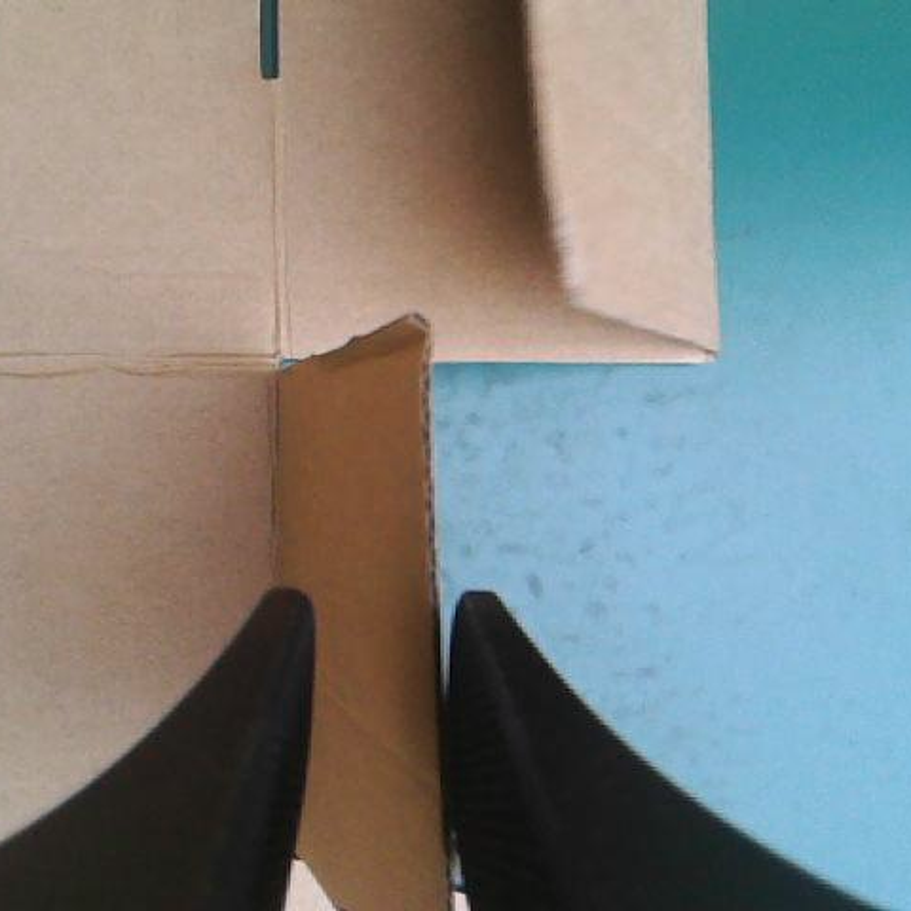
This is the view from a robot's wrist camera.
would 10 cm of forward travel leave the gripper short of the box at (59, 236)

nope

Tell me the up/down offset of the box at (59, 236) relative to the end effector's line of sight in the wrist image. Answer in centimeters. Count up as positive.

+4.0

lateral offset of the box at (59, 236) from the gripper fingers, in centimeters? Count right as positive.

-6.3

